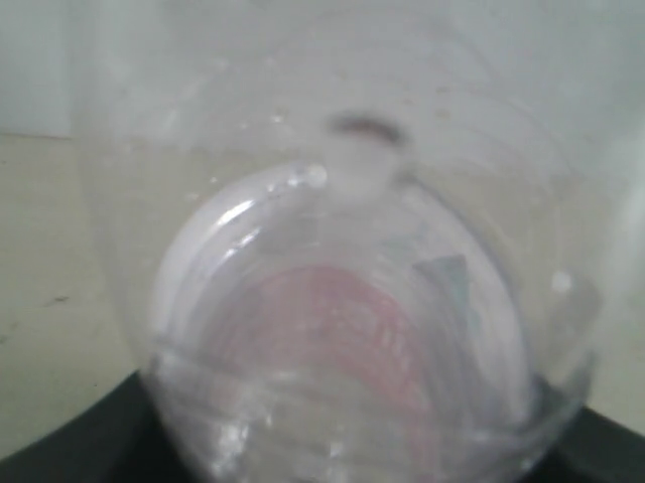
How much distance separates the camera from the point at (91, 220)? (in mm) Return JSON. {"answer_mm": 285}
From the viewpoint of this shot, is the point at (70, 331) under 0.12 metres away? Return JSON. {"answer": false}
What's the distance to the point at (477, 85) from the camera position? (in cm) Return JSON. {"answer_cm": 32.1}
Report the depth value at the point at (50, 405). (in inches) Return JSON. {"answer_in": 8.3}
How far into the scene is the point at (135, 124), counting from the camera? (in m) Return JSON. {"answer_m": 0.320}
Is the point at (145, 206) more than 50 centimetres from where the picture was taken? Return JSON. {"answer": false}
